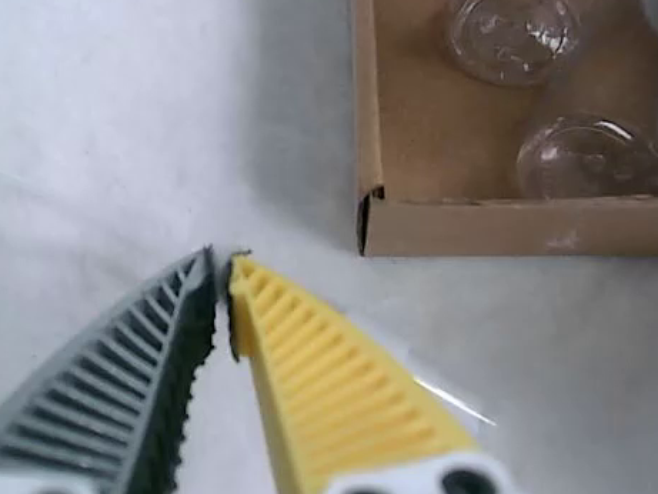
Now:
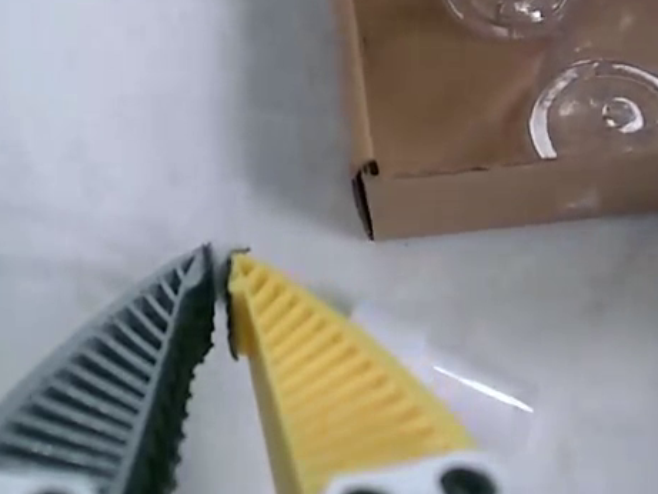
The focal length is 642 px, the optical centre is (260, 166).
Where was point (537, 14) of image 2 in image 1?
[530, 64]
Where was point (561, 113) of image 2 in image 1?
[546, 157]
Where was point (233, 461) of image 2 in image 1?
[216, 450]
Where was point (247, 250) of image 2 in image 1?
[248, 252]
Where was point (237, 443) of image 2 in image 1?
[222, 433]
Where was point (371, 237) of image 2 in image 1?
[362, 252]
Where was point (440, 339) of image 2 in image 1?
[419, 352]
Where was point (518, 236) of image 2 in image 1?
[498, 264]
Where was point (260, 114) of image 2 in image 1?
[268, 126]
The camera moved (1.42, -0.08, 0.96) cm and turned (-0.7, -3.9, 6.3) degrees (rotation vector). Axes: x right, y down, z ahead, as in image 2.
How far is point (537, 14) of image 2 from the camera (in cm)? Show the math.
Match in image 1: (530, 64)
Lens distortion: small
Corrected for the turn = (530, 64) rotated by (0.7, 3.9, -6.3) degrees = (570, 20)
Shift in x = 570 - 537 = 33 px
Pixels from centre = 570 - 260 = 310 px
Depth = (focal length * move right - pixels from centre * move ahead) / shift = (642 * 1.42 - 310 * 0.96) / 33 = (911.64 - 297.6) / 33 = 614.04 / 33 = 18.6 cm
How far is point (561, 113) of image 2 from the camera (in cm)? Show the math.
Match in image 1: (546, 157)
Lens distortion: small
Corrected for the turn = (546, 157) rotated by (0.7, 3.9, -6.3) degrees = (597, 114)
Shift in x = 597 - 561 = 36 px
Pixels from centre = 597 - 260 = 337 px
Depth = (focal length * move right - pixels from centre * move ahead) / shift = (642 * 1.42 - 337 * 0.96) / 36 = (911.64 - 323.52) / 36 = 588.12 / 36 = 16.3 cm
